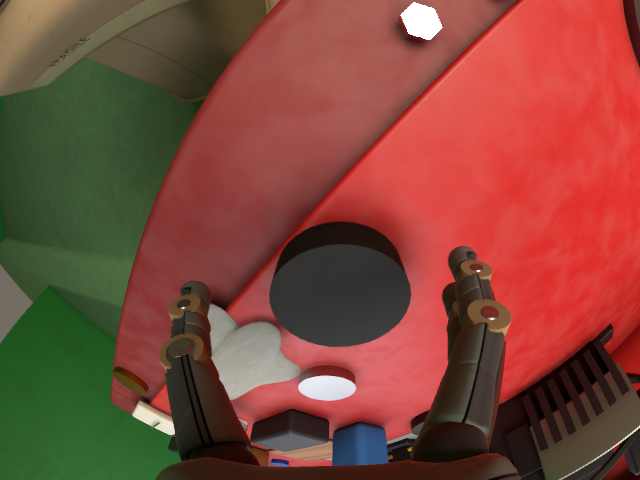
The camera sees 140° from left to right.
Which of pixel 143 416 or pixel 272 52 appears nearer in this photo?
pixel 272 52

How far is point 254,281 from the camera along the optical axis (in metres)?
0.210

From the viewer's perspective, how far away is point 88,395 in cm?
113.9

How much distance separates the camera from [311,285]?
0.170 metres

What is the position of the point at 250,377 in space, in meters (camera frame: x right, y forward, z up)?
(-0.082, 0.272, -0.161)

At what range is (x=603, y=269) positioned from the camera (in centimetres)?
19.3

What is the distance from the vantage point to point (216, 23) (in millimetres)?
293

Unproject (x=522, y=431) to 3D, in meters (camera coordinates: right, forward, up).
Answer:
(0.367, 0.282, -0.347)

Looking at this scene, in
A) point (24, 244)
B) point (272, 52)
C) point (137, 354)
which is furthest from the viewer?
point (24, 244)

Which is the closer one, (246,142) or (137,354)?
(246,142)

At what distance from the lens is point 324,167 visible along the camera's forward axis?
0.563 ft

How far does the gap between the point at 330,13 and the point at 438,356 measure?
0.334 metres

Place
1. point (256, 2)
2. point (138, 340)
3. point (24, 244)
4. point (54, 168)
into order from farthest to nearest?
point (24, 244) → point (54, 168) → point (256, 2) → point (138, 340)

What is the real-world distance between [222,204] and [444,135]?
0.536 feet

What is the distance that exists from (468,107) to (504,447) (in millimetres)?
564

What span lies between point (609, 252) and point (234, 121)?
1.394ft

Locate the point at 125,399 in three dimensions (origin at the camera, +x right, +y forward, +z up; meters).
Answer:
(-0.537, 0.488, -0.440)

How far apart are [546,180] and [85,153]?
1513 mm

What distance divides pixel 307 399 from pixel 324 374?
0.101m

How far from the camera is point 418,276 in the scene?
7.91 inches

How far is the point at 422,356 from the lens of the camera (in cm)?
26.0

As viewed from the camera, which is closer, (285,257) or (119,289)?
(285,257)

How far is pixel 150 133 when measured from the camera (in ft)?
2.694
